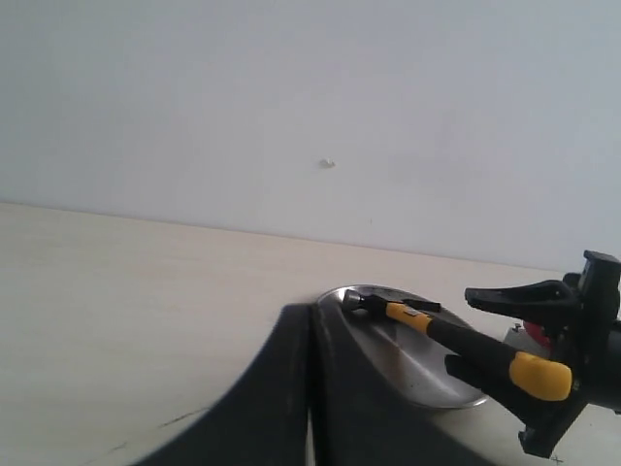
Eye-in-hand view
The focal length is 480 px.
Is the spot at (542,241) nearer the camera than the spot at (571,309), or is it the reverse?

The spot at (571,309).

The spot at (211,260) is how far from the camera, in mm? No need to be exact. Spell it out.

Six hundred eight millimetres.

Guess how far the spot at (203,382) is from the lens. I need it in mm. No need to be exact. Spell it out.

Four hundred seven millimetres.

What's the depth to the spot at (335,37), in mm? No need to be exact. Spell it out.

Six hundred sixteen millimetres.

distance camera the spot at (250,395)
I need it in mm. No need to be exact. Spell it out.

Seventy-six millimetres.

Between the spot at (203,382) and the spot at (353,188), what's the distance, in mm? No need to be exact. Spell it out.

Three hundred eighty-four millimetres.

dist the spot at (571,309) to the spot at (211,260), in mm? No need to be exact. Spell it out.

Four hundred eighteen millimetres.

